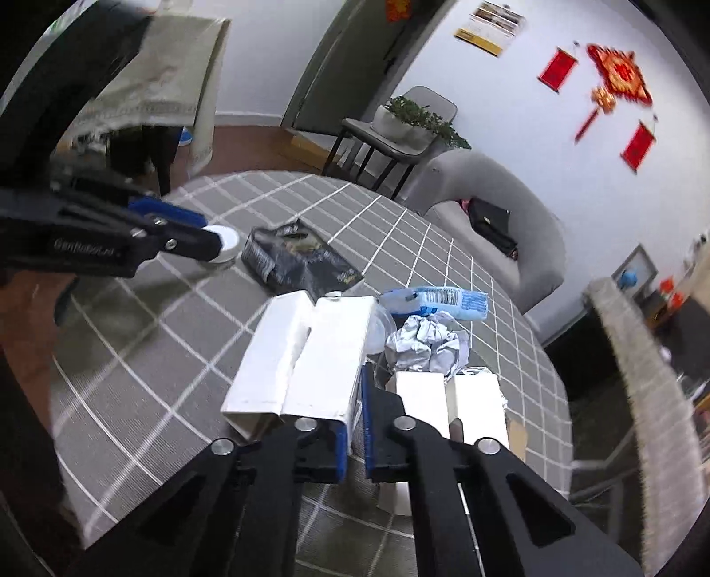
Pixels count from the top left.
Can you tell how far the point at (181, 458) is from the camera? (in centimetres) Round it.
Roughly 9 centimetres

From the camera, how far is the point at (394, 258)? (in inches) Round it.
Roughly 11 inches

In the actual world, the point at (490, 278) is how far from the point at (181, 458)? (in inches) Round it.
Roughly 16 inches

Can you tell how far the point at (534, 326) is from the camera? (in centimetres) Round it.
Roughly 148 centimetres

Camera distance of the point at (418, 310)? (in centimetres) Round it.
Roughly 17 centimetres

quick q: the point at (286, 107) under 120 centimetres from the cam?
No

